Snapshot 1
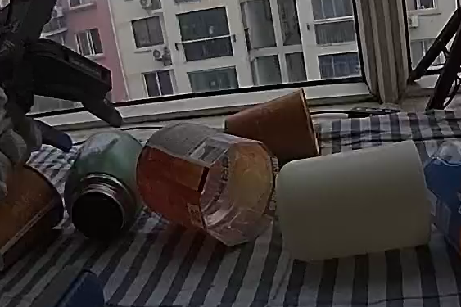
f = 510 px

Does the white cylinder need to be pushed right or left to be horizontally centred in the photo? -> Left
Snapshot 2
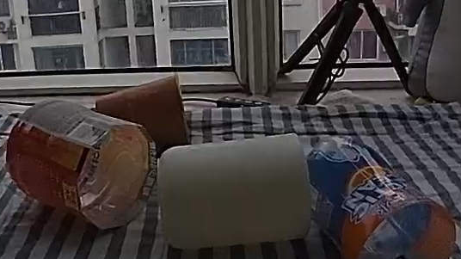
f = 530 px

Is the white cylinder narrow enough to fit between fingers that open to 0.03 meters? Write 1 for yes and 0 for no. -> 0
